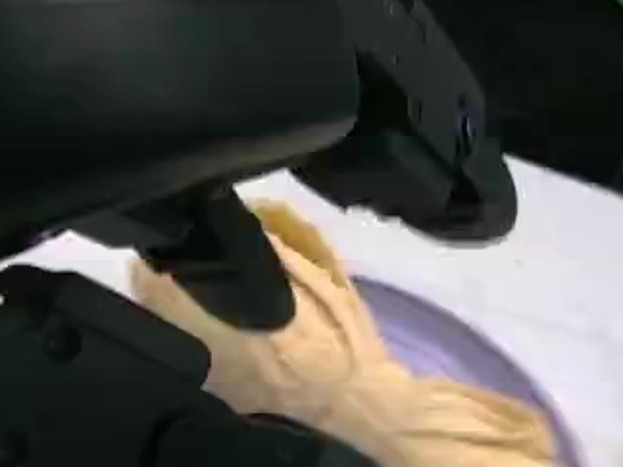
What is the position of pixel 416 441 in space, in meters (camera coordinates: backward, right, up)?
(-0.253, 0.036, -0.071)

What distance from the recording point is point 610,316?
451 mm

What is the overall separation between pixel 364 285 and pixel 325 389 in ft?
0.360

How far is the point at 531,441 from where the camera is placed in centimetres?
25.5

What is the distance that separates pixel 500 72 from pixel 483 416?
1.945 ft

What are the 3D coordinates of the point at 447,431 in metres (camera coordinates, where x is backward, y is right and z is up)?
(-0.255, 0.047, -0.069)

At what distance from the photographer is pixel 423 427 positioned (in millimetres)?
255

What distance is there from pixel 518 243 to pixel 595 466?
181 millimetres

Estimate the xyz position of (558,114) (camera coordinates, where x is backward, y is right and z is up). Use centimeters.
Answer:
(-79.8, 26.0, 12.5)

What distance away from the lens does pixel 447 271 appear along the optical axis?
0.439 m

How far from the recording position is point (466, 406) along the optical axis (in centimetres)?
26.5

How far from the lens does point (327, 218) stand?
44.8 centimetres

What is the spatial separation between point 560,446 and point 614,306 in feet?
0.582

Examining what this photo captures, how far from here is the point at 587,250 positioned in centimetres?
50.9

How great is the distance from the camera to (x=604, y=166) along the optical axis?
31.87 inches

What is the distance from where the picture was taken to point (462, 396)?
26.9 cm
